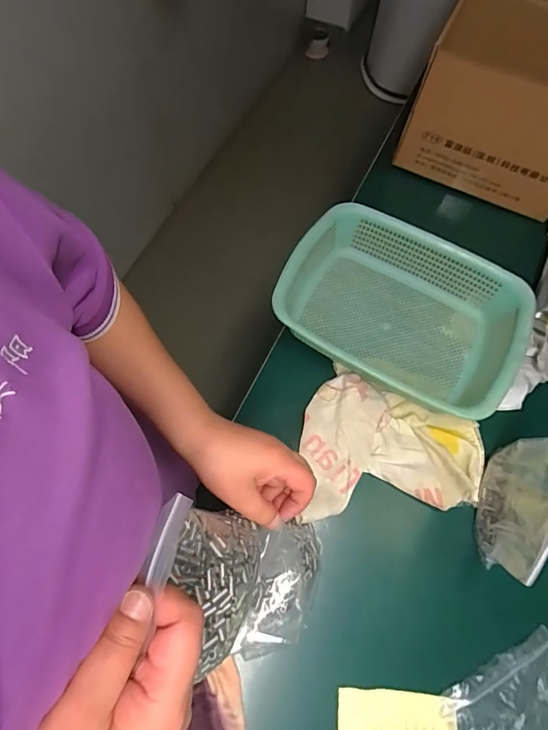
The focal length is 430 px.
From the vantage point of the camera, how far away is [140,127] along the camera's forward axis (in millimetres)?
1699

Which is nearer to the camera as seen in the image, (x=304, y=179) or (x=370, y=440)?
(x=370, y=440)

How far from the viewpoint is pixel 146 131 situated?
1.714 metres

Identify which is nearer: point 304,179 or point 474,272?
point 474,272

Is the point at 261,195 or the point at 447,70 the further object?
the point at 261,195

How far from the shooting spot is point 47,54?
1502mm

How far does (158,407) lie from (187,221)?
196.7 centimetres

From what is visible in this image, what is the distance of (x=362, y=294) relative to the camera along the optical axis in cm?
63.0

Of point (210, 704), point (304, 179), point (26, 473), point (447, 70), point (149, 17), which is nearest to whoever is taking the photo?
point (26, 473)

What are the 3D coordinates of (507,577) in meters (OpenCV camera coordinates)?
(0.261, 0.238, 0.495)

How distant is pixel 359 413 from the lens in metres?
0.537

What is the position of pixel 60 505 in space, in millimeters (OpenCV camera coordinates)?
(-91, 60, 180)

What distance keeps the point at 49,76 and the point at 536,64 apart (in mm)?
1663

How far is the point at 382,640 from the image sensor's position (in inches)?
18.80

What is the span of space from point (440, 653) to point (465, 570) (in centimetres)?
9.0

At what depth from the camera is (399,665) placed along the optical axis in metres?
0.464

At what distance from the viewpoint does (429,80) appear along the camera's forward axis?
1.900 ft

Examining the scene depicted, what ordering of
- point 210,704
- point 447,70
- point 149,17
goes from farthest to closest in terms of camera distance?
point 149,17 > point 447,70 > point 210,704

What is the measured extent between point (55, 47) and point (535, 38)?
1.588m

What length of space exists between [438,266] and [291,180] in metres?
1.625

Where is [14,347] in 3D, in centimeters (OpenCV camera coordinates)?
(-11.4, -0.8, 18.4)

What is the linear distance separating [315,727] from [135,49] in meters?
1.859

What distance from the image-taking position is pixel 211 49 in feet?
4.706
